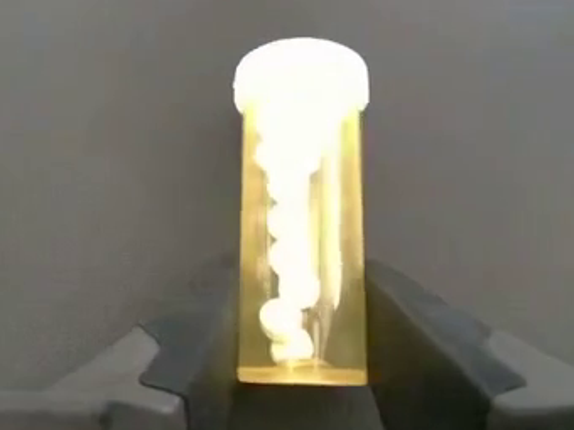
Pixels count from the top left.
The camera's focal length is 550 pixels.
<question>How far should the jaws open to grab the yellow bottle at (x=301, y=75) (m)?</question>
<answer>Roughly 0.022 meters</answer>
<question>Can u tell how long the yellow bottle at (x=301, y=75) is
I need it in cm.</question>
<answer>Roughly 6.3 centimeters</answer>
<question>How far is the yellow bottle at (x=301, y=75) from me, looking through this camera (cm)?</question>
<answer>Roughly 10.4 centimeters</answer>
